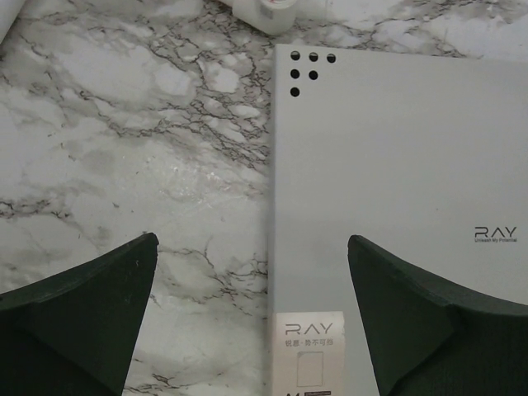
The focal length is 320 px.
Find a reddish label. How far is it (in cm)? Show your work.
Location: (309, 355)
Opposite edges: (271, 353), (344, 353)
Size in pixels = 344 - 271 = 73 px
Physical size: about 5.9 cm
Depth = focal length * physical size / size in pixels = 320 * 5.9 / 73 = 25.9 cm
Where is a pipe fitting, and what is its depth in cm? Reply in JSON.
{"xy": [264, 12], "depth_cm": 24.1}
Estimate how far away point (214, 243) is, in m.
0.272
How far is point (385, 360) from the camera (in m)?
0.104
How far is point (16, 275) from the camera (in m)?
0.265
